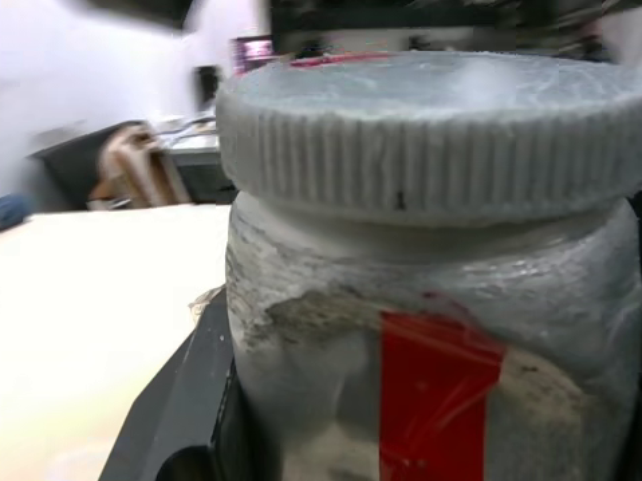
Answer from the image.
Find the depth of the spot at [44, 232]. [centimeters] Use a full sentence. The distance from the camera to the spot at [44, 232] is 77.2 cm.
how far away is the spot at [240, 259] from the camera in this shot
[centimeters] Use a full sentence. The spot at [240, 259] is at a depth of 6.1 cm.
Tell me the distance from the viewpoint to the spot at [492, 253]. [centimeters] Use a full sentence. Relative to the camera, the spot at [492, 253] sits at a depth of 5.4 cm.
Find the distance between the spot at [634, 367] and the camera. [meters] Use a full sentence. In camera coordinates, the spot at [634, 367] has a depth of 0.059 m.
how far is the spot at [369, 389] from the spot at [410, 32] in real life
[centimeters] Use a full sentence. As the crow flies, the spot at [410, 32] to the spot at [369, 389] is 9.0 cm.
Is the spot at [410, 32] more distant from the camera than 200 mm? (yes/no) No
